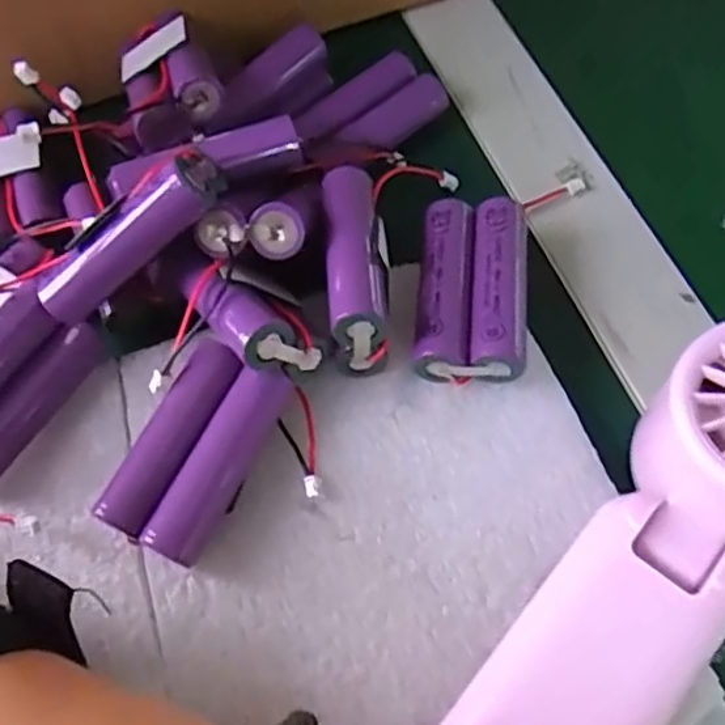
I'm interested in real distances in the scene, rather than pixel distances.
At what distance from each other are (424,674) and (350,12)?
289 mm

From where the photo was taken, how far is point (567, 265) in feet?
0.955

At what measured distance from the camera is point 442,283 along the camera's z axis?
253 mm

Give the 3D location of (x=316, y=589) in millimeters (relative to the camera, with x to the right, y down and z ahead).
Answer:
(-14, 69, 230)

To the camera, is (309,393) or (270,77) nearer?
(309,393)

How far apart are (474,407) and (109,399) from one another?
0.128 meters

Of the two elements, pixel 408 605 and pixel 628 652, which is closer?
pixel 628 652

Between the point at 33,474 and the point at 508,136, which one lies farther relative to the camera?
the point at 508,136

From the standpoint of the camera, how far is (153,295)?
279mm

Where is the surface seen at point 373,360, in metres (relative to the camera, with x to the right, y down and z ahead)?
(0.004, -0.001, 0.249)

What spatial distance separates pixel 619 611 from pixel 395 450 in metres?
0.083

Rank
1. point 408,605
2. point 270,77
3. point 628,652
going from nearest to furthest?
point 628,652 → point 408,605 → point 270,77

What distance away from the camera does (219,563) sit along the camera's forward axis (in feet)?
0.771

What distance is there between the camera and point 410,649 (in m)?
0.221

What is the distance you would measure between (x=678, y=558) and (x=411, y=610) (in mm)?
77

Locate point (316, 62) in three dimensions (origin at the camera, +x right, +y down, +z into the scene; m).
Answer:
(-0.020, -0.127, 0.319)

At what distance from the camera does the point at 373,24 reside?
1.197ft

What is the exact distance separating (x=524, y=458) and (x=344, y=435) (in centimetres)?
5.9

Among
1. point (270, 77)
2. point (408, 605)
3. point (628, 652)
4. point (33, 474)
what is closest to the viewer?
point (628, 652)

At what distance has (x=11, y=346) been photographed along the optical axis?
251 millimetres

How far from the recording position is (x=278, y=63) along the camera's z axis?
308mm

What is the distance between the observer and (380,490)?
0.242 metres

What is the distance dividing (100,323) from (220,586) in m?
0.104
